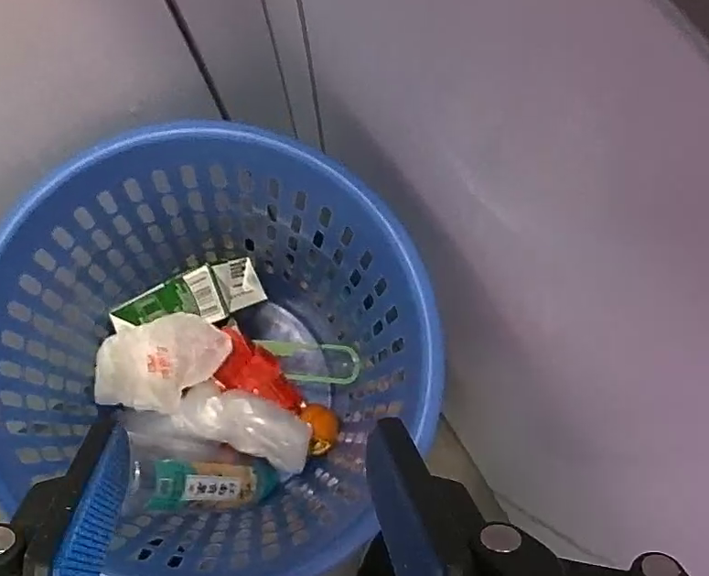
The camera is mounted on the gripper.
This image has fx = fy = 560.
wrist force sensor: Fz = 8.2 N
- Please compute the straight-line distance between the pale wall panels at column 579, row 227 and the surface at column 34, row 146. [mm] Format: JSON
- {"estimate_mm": 283}
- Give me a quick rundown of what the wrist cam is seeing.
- The camera looks down into a blue plastic basket with a perforated side, holding a green and white carton, crumpled plastic bags, a red wrapper, a small orange round item and a clear bottle with a teal label. Two dark gripper fingers with blue inner faces reach in from the bottom edge. Plain pale grey-purple surfaces surround the basket.
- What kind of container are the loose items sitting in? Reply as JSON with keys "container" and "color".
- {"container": "perforated plastic basket", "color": "blue"}
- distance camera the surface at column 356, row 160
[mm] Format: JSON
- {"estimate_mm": 360}
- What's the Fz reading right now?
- The wrist force sensor reads 8.2 N on Fz.
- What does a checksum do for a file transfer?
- It lets the receiver check whether the data was corrupted or changed along the way.
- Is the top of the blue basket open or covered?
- Open, no lid
